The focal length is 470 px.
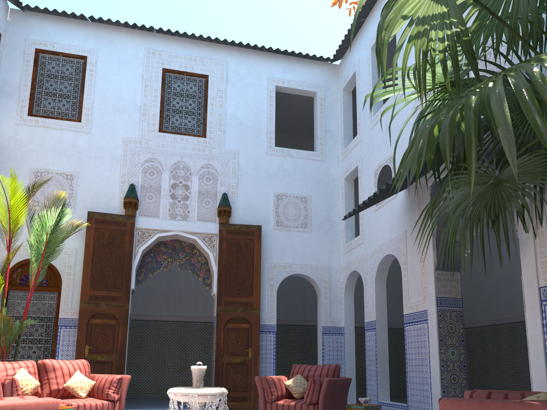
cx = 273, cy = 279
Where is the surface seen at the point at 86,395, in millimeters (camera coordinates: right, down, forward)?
(-1868, 1171, 4683)

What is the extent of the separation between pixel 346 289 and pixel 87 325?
341cm

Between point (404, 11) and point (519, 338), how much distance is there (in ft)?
22.1

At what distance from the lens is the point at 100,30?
21.1 feet

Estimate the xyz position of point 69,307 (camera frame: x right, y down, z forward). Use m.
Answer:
(-2.49, 0.35, 5.71)

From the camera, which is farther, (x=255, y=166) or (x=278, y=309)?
(x=278, y=309)

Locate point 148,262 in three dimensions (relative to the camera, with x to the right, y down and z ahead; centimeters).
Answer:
(-169, -22, 632)

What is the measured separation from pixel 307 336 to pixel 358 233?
7.73 feet

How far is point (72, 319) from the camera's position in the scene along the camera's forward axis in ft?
18.7

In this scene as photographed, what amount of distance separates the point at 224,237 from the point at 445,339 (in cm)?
317

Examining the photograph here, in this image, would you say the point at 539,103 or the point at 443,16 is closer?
the point at 443,16

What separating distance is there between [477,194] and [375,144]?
9.62ft

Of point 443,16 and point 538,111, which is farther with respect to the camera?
point 443,16

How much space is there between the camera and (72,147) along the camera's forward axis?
239 inches

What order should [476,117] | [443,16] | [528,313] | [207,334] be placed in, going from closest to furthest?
[476,117]
[443,16]
[528,313]
[207,334]

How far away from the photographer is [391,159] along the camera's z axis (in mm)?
5376

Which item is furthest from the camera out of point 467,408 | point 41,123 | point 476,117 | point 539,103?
point 41,123

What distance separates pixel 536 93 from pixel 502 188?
2.39 feet

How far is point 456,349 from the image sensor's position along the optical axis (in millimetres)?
4305

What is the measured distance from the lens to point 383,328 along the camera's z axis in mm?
5541

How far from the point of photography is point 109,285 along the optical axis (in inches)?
228

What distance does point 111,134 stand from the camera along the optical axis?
6.22 meters

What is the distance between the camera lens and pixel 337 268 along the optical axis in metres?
6.67
